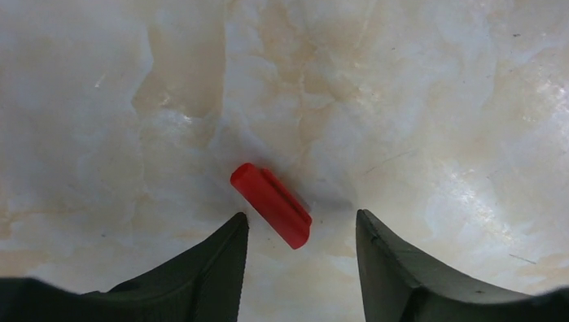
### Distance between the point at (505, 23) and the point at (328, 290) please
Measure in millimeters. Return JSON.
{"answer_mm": 139}

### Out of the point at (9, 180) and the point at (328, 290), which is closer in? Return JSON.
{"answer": "point at (9, 180)"}

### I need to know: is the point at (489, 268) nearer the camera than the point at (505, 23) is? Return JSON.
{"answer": false}

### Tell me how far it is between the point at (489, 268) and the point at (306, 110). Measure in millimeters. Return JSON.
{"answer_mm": 134}

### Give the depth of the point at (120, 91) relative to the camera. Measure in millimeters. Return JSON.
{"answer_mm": 124}

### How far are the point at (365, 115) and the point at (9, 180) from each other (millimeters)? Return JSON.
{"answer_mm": 137}

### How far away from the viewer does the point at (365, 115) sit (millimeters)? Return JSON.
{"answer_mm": 134}

